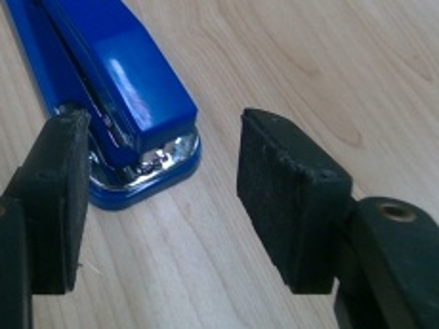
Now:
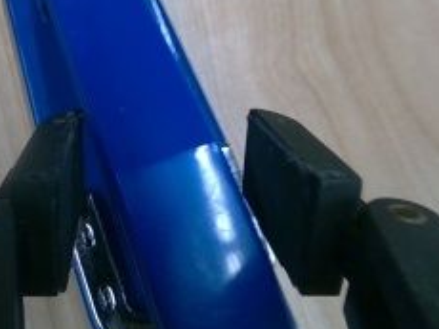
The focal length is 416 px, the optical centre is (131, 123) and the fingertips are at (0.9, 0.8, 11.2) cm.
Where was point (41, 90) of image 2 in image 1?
[40, 65]
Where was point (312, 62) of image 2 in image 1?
[211, 24]
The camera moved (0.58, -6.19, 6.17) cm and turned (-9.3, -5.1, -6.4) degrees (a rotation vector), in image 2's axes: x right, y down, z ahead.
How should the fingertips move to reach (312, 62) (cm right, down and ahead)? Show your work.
In image 1: (211, 24)
Lens distortion: small
Without the rotation = (211, 24) rotated by (9.3, 5.1, 6.4) degrees = (271, -41)
Parallax in y = -41 - 62 = -103 px
Pixels from centre = -41 - 123 = -164 px
Depth = (focal length · move down - pixels from centre · move ahead) / parallax = (416 · (-6.19) - (-164) · 6.17) / (-103) = (-2575.04 - (-1011.88)) / (-103) = -1563.16 / (-103) = 15.2 cm
Right of the camera = (x - centre x) · depth / focal length = (312 - 131) · 15.2 / 416 = 6.6 cm
Down from the camera = (y - centre y) · depth / focal length = (62 - 123) · 15.2 / 416 = -2.2 cm
Offset = (right, down, depth) - fingertips = (6.6, -2.2, 15.2) - (0.9, 0.8, 11.2) = (5.7, -3.0, 4.0) cm
If I closed now, would that point be between the fingertips? no
